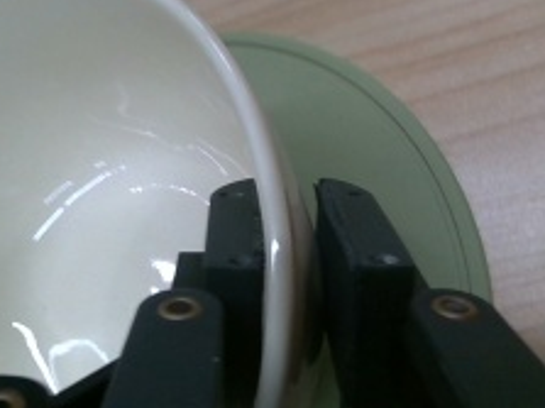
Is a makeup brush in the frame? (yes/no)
no
